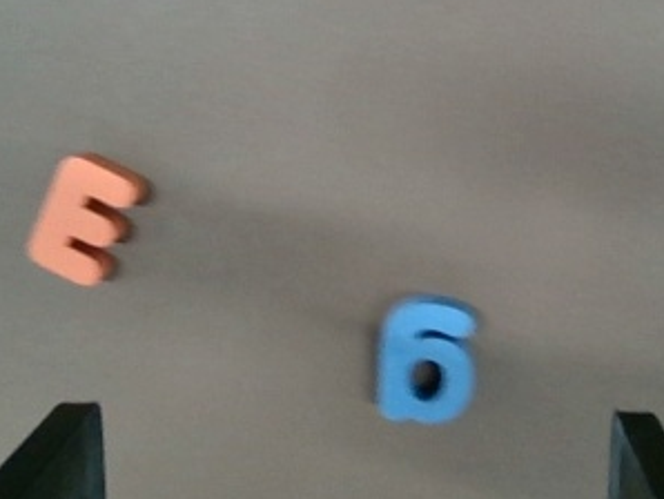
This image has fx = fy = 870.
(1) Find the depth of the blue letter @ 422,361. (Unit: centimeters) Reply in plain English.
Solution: It's about 23.1 cm away.
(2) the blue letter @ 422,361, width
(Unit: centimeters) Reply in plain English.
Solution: Best guess: 2.4 cm.
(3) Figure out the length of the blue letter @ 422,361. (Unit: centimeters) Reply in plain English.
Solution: 3.4 cm.
